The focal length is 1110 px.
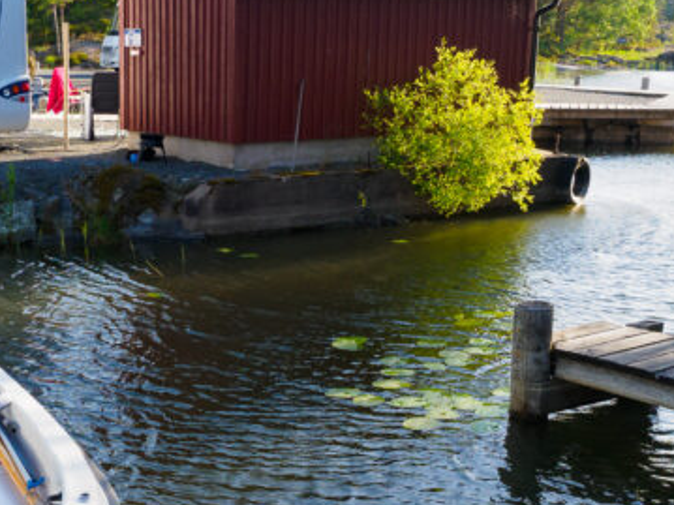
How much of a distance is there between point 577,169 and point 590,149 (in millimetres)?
9462

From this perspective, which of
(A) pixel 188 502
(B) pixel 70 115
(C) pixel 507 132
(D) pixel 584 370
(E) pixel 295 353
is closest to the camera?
(A) pixel 188 502

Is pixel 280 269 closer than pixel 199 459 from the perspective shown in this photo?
No

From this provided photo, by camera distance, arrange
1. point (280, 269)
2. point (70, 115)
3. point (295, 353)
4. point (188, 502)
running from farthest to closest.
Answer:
1. point (70, 115)
2. point (280, 269)
3. point (295, 353)
4. point (188, 502)

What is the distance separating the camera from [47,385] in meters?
8.89

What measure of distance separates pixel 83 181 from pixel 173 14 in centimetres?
359

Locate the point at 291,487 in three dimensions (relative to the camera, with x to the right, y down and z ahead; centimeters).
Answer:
(-29, 152, 715)

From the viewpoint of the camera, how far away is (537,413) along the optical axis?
847 centimetres

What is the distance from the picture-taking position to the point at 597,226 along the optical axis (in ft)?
56.0

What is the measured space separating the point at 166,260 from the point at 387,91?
5.24 m

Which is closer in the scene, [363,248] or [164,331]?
[164,331]

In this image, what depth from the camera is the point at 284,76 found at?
54.1 feet

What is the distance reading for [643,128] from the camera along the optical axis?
28541 mm

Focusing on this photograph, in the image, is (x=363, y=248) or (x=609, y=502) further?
(x=363, y=248)

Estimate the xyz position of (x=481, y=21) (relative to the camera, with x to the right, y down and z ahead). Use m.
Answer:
(2.23, -3.65, 18.74)

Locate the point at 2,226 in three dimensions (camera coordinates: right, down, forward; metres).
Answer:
(-4.27, -0.35, 13.93)

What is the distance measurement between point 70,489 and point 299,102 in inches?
497

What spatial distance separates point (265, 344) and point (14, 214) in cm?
515

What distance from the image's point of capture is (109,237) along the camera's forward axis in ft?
48.0

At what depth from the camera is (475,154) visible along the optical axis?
1689cm

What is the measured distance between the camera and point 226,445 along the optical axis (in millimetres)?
7815

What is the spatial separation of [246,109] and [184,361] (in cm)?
706

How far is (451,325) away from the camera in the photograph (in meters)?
11.4
